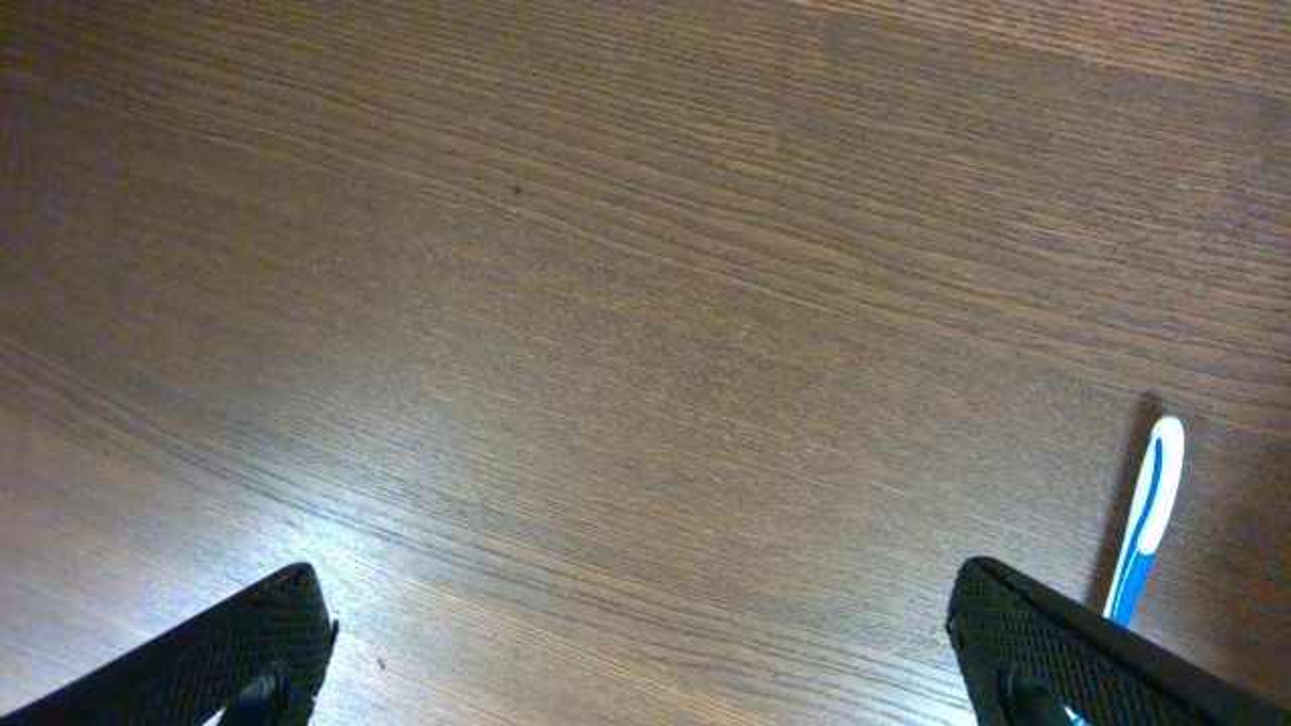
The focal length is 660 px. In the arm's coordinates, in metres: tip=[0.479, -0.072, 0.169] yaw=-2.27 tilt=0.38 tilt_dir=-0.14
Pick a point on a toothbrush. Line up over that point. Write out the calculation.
Toothbrush: at (1162, 460)
Where the gripper would land: (735, 391)
Error right in the image: about 0.153 m
Error up in the image: about -0.016 m
Image right, in the arm's axes = (cos(yaw), sin(yaw)) = (cos(-2.27), sin(-2.27)) = (-0.644, -0.765)
Image up, in the arm's axes = (-sin(yaw), cos(yaw)) = (0.765, -0.644)
Move = error right * image right + error up * image up = 0.153 * (-0.644, -0.765) + (-0.016) * (0.765, -0.644) = (-0.111, -0.107) m
New position = tip + move = (0.479, -0.072) + (-0.111, -0.107) = (0.368, -0.179) m
Distance to move = sqrt((-0.111)^2 + (-0.107)^2) = 0.154 m
Lined up before the move (within 0.02 m)? 0.154 >= 0.02, so no
